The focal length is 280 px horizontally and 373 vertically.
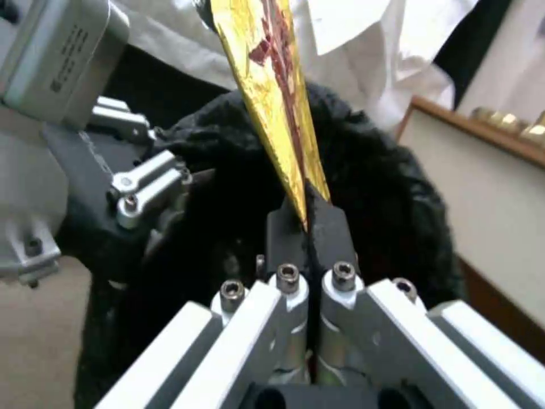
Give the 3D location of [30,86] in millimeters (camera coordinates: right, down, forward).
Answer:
(-90, -33, 103)

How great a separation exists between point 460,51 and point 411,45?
274 millimetres

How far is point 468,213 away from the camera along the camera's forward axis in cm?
47.2

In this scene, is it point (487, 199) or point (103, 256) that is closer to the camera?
point (103, 256)

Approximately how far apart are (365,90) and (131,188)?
492 mm

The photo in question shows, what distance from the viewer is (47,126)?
114mm

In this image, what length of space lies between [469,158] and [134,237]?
1.769ft

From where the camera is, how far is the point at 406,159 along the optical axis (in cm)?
20.8

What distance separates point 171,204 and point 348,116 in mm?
139

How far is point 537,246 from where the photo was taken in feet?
1.29

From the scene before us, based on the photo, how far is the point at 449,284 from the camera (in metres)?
0.19

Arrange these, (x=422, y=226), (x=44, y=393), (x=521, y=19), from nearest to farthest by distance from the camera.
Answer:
(x=422, y=226)
(x=44, y=393)
(x=521, y=19)

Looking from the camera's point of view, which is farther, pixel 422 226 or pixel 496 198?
pixel 496 198

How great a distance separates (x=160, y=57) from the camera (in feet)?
1.35

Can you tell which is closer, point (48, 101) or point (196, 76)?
point (48, 101)

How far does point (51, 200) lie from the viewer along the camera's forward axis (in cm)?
11.5

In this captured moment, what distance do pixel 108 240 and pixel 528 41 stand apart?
961mm

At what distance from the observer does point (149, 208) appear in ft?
0.44

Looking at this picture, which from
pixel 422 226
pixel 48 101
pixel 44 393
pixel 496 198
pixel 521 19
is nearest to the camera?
pixel 48 101

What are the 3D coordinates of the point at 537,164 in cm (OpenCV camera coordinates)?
(38.5, -4.3, 40.0)

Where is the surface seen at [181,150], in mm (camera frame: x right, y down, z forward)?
(-57, -25, 172)

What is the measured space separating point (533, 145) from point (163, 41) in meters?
0.55

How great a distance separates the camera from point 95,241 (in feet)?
0.40
